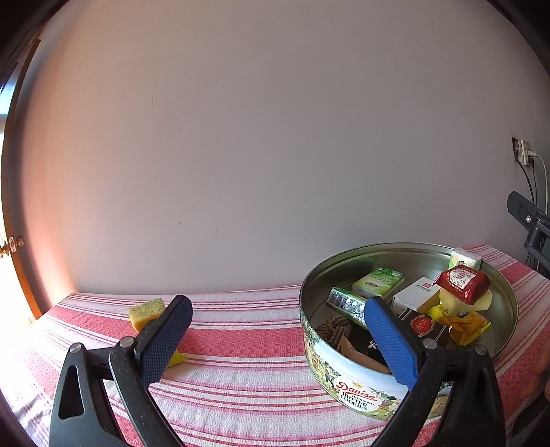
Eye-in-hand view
- pixel (x=415, y=184)–pixel (x=235, y=53) distance (inches): 14.5
- pixel (x=437, y=108)–pixel (x=257, y=60) distance (inches): 13.1
- pixel (x=444, y=327)–pixel (x=128, y=119) distance (inches): 20.3
- pixel (x=415, y=184) depth estimate (inches): 12.0
- pixel (x=386, y=132) z distance from camera (inches): 11.1
